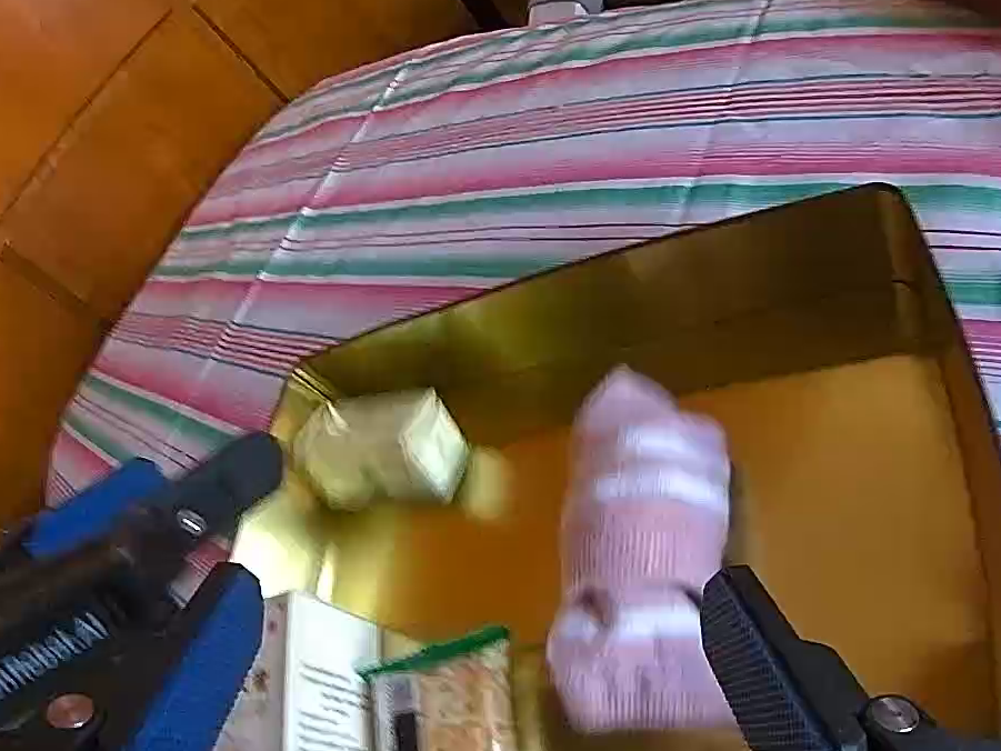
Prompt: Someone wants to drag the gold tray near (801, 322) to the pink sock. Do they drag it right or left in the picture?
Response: left

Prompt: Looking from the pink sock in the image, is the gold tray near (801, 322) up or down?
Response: up

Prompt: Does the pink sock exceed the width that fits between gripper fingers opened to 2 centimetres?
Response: yes

